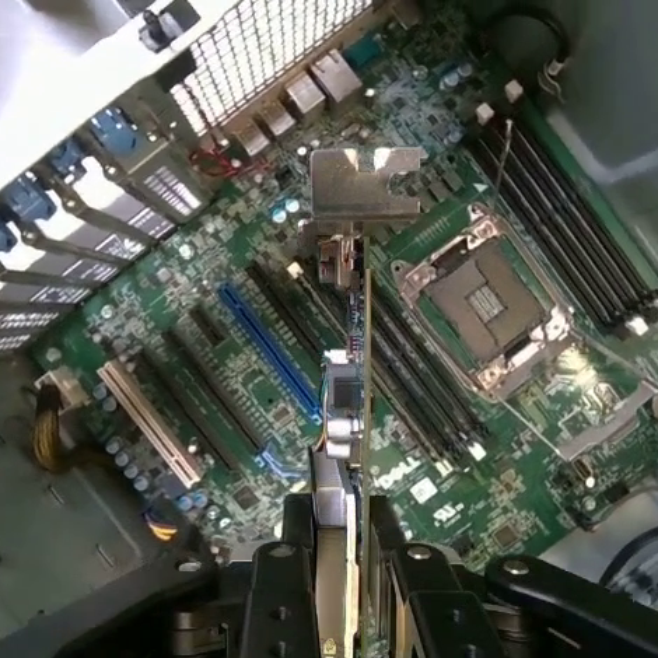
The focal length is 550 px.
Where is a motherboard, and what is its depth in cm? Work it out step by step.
Location: (543, 374)
Edges: (183, 514), (594, 188)
Span in the image = sqrt((594 - 183)**2 + (514 - 188)**2) = 525 px
Physical span ~ 30.4 cm
Depth = focal length * physical span / span in the image = 550 * 30.4 / 525 = 31.8 cm
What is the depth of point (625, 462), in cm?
32.3
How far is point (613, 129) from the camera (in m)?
0.279
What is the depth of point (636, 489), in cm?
32.4
